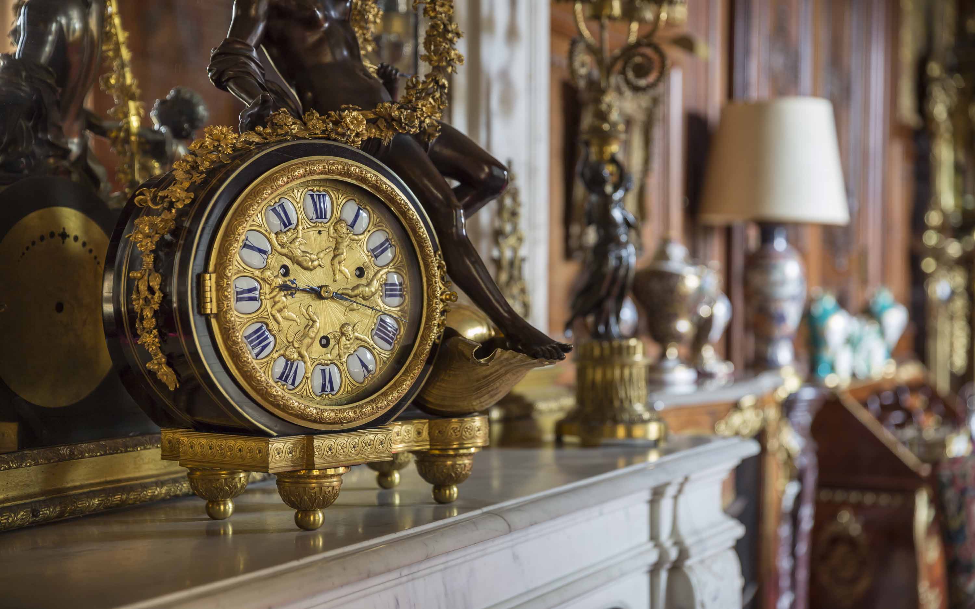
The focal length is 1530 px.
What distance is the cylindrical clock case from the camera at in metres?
1.34
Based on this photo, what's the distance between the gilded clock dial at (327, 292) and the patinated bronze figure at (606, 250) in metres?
0.74
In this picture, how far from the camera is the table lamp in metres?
3.42
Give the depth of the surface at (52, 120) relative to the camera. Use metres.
1.55
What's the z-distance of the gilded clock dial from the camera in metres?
1.43
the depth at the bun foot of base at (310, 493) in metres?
1.43
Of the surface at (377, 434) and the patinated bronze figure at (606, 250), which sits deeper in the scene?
patinated bronze figure at (606, 250)
